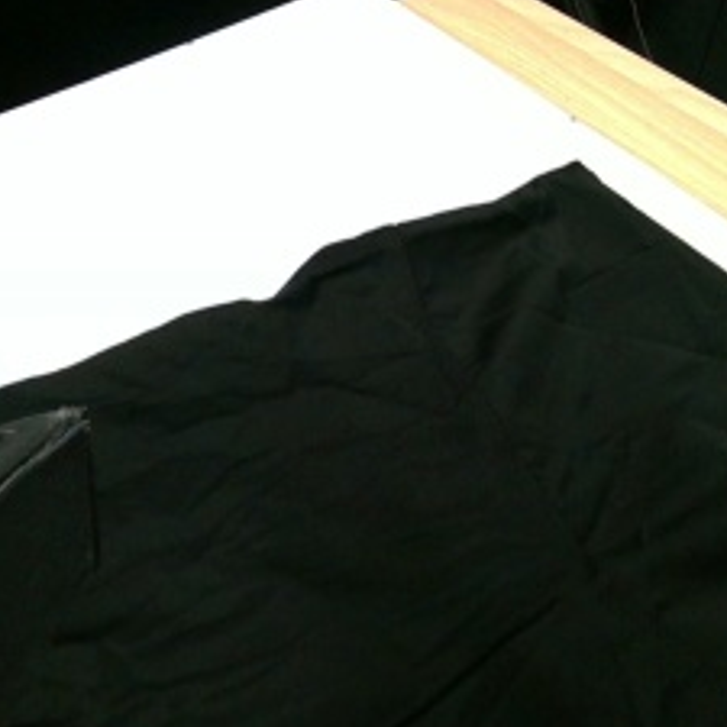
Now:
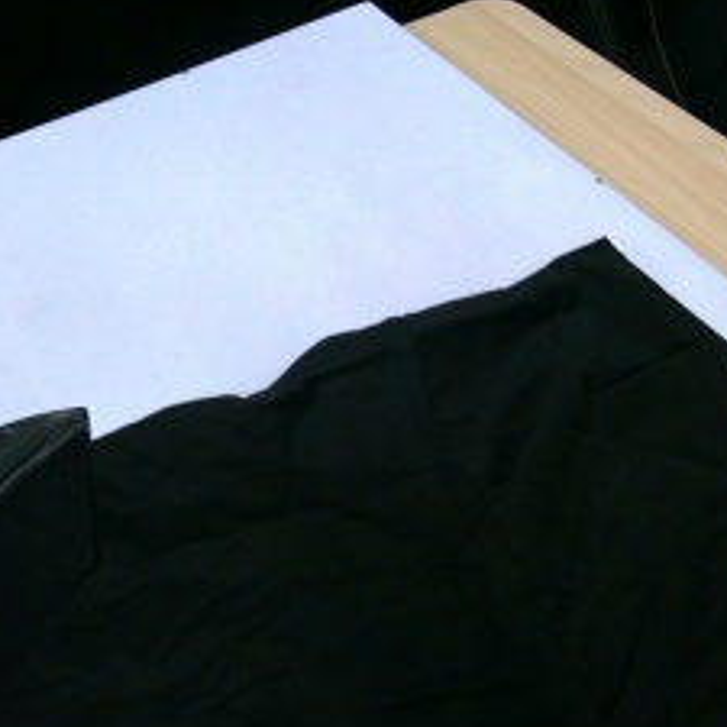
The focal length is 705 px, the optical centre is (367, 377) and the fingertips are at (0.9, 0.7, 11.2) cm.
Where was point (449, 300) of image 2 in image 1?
[435, 213]
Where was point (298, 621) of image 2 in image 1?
[307, 478]
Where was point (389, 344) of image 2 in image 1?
[383, 246]
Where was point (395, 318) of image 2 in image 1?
[388, 227]
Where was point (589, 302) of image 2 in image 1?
[563, 213]
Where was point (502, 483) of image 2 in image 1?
[487, 361]
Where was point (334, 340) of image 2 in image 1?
[333, 248]
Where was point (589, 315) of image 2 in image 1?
[563, 224]
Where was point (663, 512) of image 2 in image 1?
[631, 382]
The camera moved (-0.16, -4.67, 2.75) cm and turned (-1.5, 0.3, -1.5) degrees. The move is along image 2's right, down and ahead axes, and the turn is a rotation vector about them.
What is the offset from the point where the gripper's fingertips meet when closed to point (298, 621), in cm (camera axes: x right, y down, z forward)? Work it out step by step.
Match in image 1: (307, 478)
Lens distortion: small
Corrected for the turn = (307, 478) rotated by (1.5, -0.3, 1.5) degrees = (301, 458)
Shift in y = 458 - 621 = -163 px
Pixels from centre = 458 - 377 = 81 px
Depth = (focal length * move down - pixels from centre * move ahead) / shift = (705 * (-4.67) - 81 * 2.75) / (-163) = (-3292.35 - 222.75) / (-163) = -3515.1 / (-163) = 21.6 cm
Right of the camera = (x - centre x) * depth / focal length = (298 - 367) * 21.6 / 705 = -2.1 cm
Down from the camera = (y - centre y) * depth / focal length = (621 - 377) * 21.6 / 705 = 7.5 cm
Offset = (right, down, depth) - fingertips = (-2.1, 7.5, 21.6) - (0.9, 0.7, 11.2) = (-3.0, 6.8, 10.4) cm
Is that point where the fingertips would close? no
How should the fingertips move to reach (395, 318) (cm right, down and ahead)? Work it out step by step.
Match in image 1: (388, 227)
Lens distortion: small
Corrected for the turn = (388, 227) rotated by (1.5, -0.3, 1.5) degrees = (389, 208)
Shift in y = 208 - 318 = -110 px
Pixels from centre = 208 - 377 = -169 px
Depth = (focal length * move down - pixels from centre * move ahead) / shift = (705 * (-4.67) - (-169) * 2.75) / (-110) = (-3292.35 - (-464.75)) / (-110) = -2827.6 / (-110) = 25.7 cm
Right of the camera = (x - centre x) * depth / focal length = (395 - 367) * 25.7 / 705 = 1.0 cm
Down from the camera = (y - centre y) * depth / focal length = (318 - 377) * 25.7 / 705 = -2.2 cm
Offset = (right, down, depth) - fingertips = (1.0, -2.2, 25.7) - (0.9, 0.7, 11.2) = (0.1, -2.9, 14.5) cm
Is that point where the fingertips would close? no
